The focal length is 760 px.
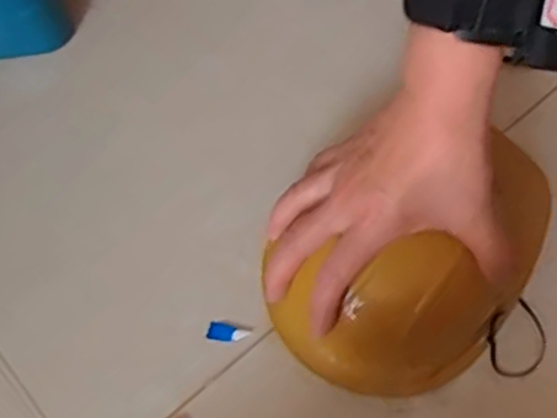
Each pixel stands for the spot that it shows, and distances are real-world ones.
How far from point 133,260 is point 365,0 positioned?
277 mm

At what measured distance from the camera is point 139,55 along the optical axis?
0.610m

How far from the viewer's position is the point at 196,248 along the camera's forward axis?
543 mm

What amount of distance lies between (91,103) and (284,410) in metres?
0.275

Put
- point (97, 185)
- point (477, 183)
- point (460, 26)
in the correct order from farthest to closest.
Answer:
point (97, 185) → point (477, 183) → point (460, 26)

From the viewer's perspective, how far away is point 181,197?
1.848 feet

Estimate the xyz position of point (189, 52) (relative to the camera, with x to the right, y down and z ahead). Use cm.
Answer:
(-7.2, -12.7, 61.4)

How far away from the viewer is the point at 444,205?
0.438 meters

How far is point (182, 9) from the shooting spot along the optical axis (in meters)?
0.627

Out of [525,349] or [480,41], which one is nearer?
[480,41]

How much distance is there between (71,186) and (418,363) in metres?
0.280

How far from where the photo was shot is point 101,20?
0.611 metres

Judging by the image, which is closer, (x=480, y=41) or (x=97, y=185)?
(x=480, y=41)

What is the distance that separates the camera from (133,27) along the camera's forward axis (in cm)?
61.5

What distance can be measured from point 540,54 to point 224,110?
0.255 metres

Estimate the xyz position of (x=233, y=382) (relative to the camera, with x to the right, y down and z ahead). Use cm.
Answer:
(-3.0, 11.5, 50.5)

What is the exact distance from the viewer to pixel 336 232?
46.0 cm

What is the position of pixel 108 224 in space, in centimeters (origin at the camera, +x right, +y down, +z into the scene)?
(-12.4, 1.1, 55.6)

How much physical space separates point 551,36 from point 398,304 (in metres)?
0.175

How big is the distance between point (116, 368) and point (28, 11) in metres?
0.265

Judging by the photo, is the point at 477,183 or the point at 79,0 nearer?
the point at 477,183

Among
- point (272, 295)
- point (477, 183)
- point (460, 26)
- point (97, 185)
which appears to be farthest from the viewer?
point (97, 185)

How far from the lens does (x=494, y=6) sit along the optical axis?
1.273ft
